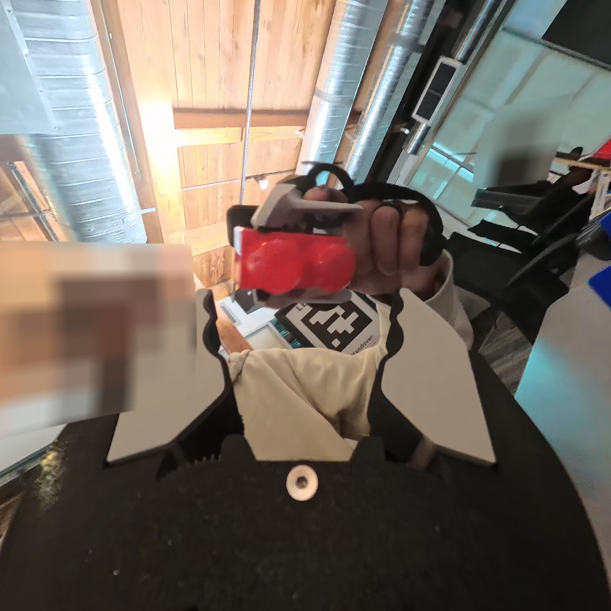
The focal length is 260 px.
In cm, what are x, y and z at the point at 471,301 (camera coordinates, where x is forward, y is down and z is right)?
(410.4, -6.4, 265.7)

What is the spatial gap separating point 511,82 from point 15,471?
7596 mm

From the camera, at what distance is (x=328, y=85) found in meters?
2.421

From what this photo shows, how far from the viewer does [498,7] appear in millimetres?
2938

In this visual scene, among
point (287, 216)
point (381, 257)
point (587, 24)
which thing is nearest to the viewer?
point (287, 216)

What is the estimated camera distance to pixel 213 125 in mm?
2273

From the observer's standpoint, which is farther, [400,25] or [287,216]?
[400,25]

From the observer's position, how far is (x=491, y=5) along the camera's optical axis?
292.3 cm

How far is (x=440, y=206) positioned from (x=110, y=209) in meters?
5.097

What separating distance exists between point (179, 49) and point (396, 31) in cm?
204.6

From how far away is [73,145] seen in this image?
1308 mm

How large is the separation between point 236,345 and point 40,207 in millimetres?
1920

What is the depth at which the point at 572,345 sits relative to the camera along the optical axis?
0.360 metres

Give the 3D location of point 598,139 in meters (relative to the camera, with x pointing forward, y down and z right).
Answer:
(3.272, -2.114, 3.735)

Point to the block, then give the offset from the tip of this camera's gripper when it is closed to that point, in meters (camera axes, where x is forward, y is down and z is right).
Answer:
(292, 263), offset (-0.017, -0.011, -0.006)

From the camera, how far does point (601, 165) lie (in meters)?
0.724

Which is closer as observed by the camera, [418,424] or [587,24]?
[418,424]

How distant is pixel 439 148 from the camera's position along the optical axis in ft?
14.700
